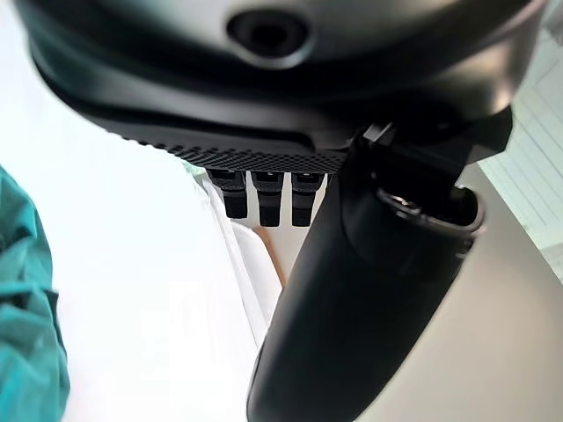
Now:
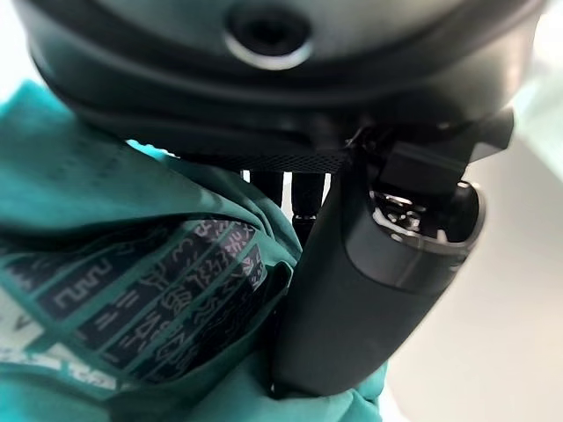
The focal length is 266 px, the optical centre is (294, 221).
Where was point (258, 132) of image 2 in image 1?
on the gripper
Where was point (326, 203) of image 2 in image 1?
on the gripper
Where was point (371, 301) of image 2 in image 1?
on the gripper
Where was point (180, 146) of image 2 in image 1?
on the gripper
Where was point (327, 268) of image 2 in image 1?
on the gripper
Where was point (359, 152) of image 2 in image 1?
on the gripper
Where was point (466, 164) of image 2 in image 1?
on the gripper
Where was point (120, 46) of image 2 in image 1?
on the gripper
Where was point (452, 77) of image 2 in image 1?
on the gripper
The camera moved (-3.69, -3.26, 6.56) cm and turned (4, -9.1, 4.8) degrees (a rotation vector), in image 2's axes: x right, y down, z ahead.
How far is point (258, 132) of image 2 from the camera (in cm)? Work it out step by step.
Same point in image 1: it moves with the camera, so can't triangulate
Estimated depth ≈ 6.0 cm
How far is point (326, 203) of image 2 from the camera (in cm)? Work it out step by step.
Same point in image 1: it moves with the camera, so can't triangulate
Estimated depth ≈ 6.8 cm
